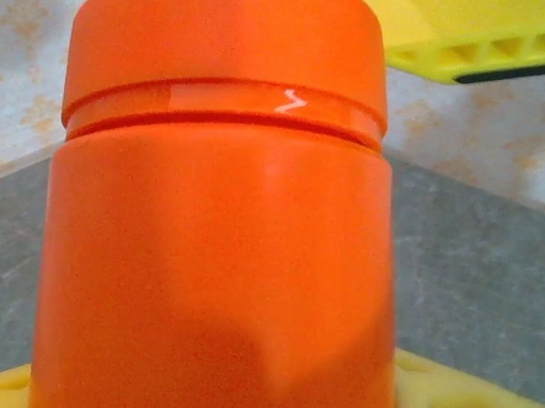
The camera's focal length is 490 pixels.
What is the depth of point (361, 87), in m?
0.06
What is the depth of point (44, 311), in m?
0.06
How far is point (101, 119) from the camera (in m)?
0.06
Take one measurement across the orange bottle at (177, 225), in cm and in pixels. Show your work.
Physical size ≈ 4.5 cm
Endpoints: (46, 225), (389, 225)
Apparent size = 389 − 46 = 343 px
